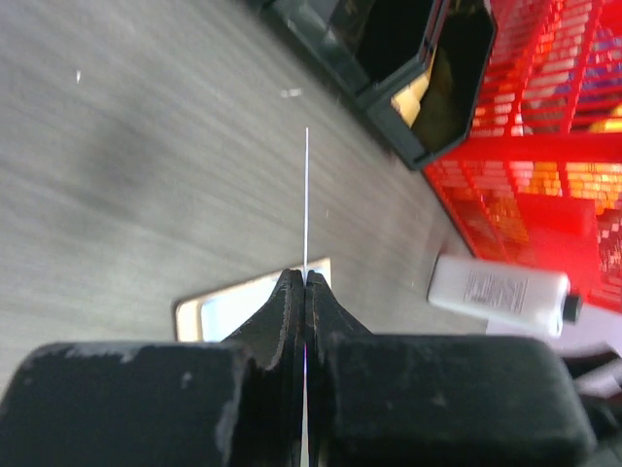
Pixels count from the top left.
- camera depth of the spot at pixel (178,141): 24.4 centimeters
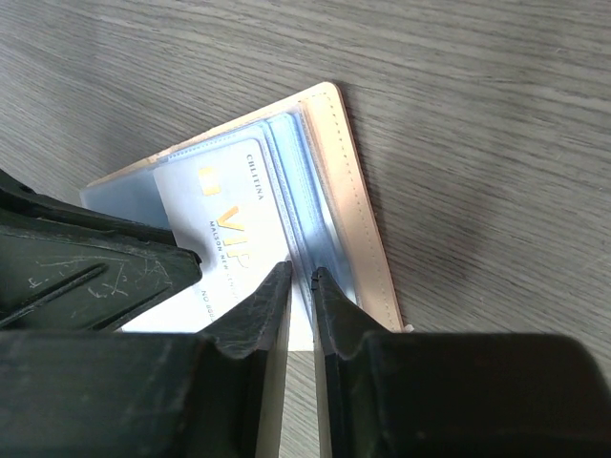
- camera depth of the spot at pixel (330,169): 13.4 centimeters
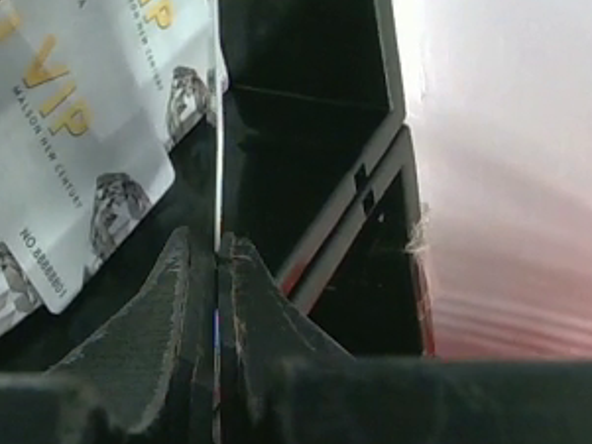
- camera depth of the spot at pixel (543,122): 43.7 centimeters
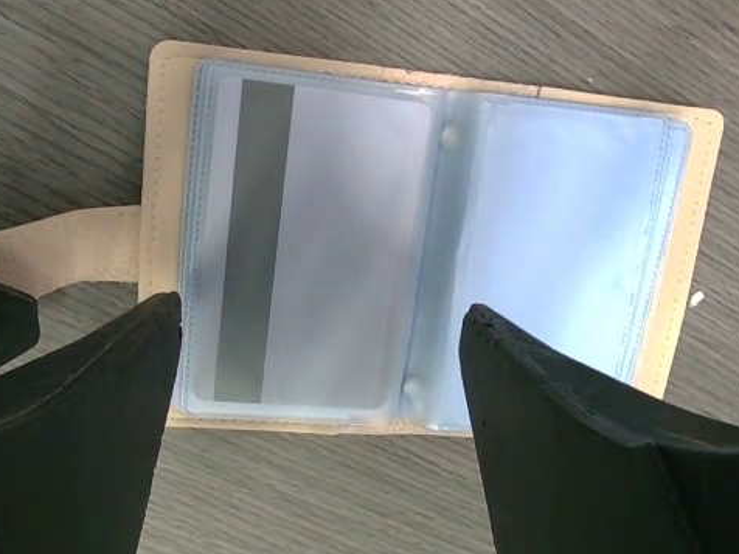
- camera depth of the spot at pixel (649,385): 19.8 centimeters
